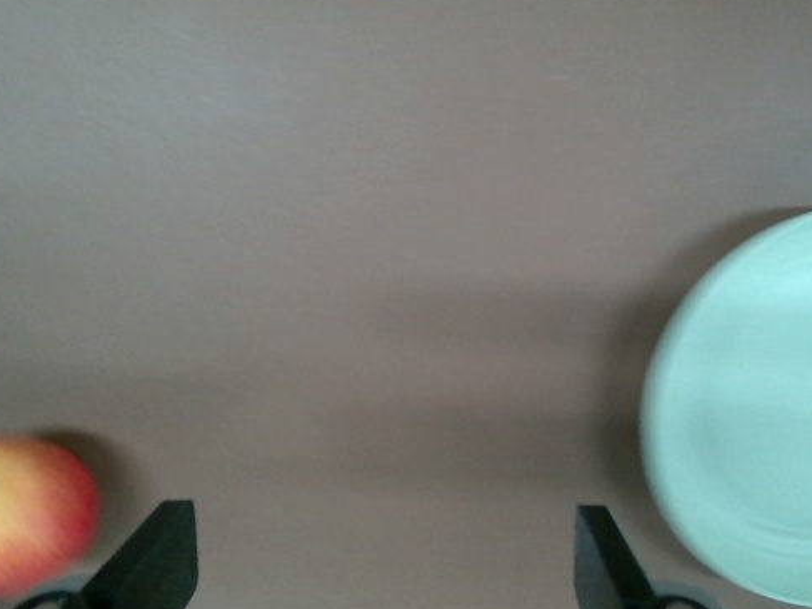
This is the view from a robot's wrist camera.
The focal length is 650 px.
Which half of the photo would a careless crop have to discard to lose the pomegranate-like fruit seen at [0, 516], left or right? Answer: left
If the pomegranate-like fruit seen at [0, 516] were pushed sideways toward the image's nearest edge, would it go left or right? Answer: left
